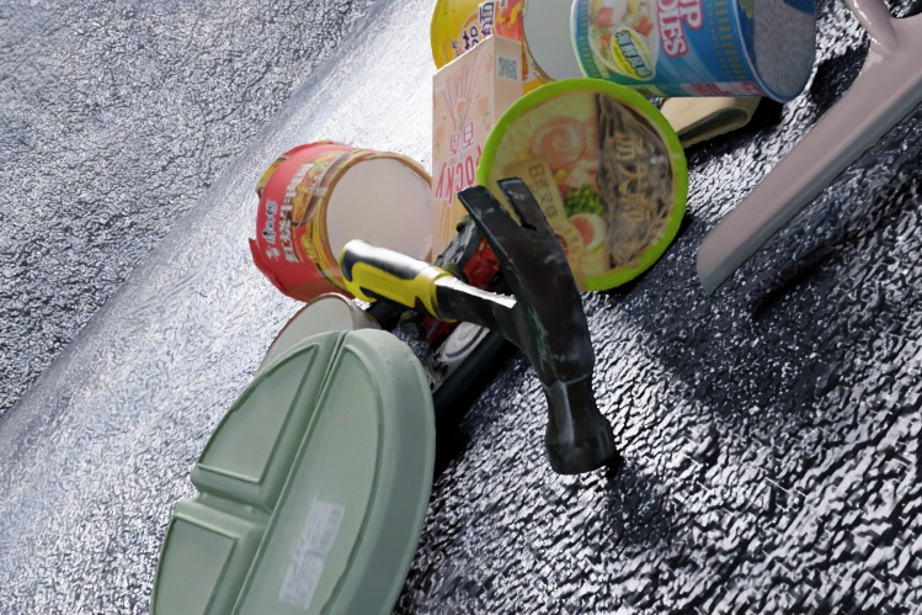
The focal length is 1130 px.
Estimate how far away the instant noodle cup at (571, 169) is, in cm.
64.2
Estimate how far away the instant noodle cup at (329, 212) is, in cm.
89.7
